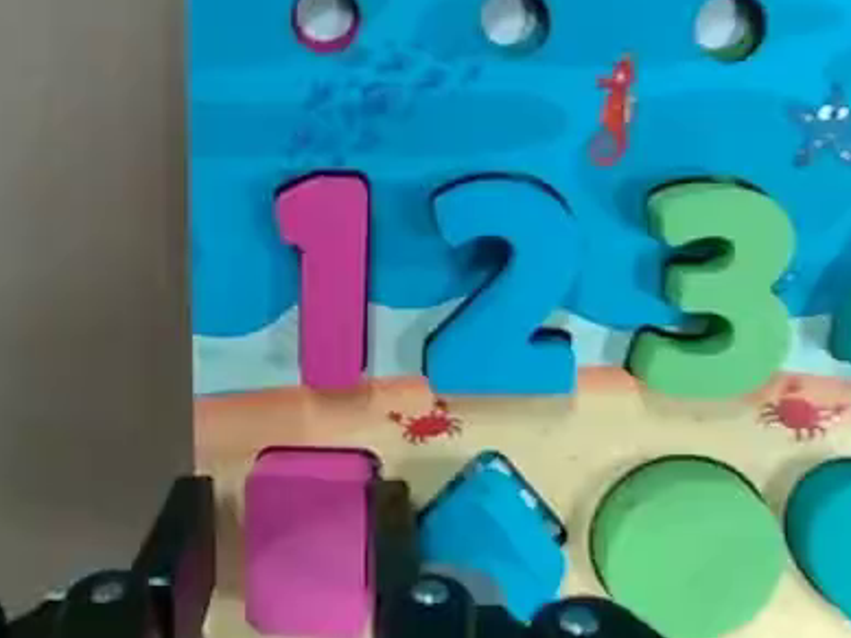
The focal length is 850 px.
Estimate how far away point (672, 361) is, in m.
0.149
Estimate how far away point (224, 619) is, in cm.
16.7
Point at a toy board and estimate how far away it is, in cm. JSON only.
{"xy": [607, 55], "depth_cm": 14.5}
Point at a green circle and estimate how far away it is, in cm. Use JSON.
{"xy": [685, 536], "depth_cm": 15.5}
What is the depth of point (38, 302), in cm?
16.0
